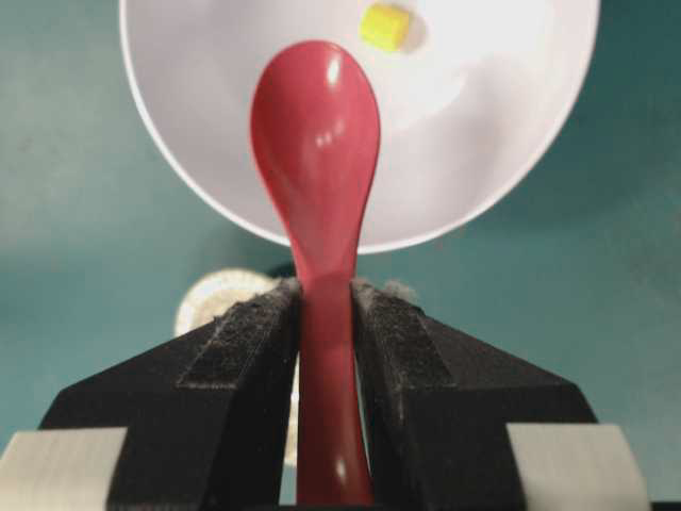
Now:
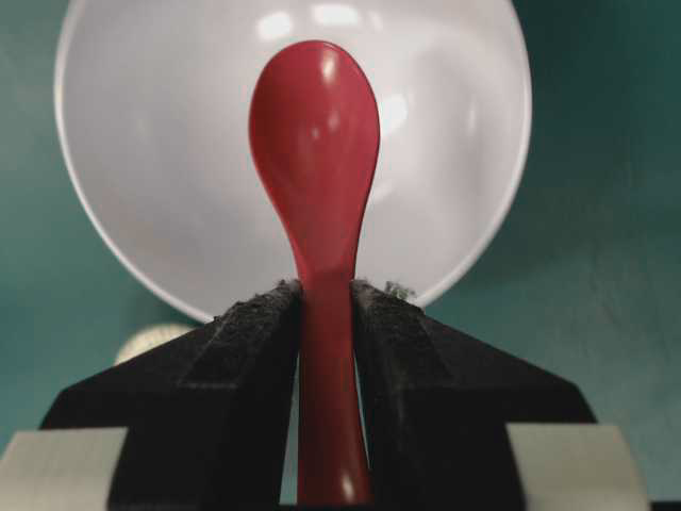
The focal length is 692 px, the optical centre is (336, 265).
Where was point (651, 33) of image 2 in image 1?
out of view
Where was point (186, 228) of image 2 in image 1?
hidden
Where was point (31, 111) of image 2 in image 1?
[109, 61]
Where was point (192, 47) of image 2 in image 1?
out of view
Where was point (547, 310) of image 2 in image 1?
[641, 259]
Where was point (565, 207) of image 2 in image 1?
[657, 139]
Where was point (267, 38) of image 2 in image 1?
out of view
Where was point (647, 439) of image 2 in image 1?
out of view
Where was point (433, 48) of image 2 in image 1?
out of view
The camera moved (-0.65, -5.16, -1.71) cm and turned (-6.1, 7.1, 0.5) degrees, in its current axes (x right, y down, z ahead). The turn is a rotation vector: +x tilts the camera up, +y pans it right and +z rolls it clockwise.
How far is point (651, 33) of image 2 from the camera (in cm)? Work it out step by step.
In image 1: out of view, so can't triangulate
Depth by eye ≈ 25.1 cm
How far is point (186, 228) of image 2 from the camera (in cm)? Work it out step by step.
In image 1: hidden, so can't triangulate
Depth by eye ≈ 26.1 cm
